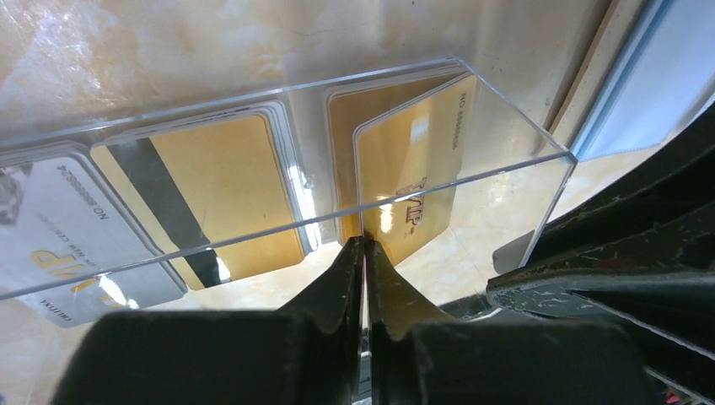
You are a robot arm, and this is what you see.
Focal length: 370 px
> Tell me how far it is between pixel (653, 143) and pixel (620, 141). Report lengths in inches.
1.2
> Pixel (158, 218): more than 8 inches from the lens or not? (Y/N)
N
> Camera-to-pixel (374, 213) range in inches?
5.6
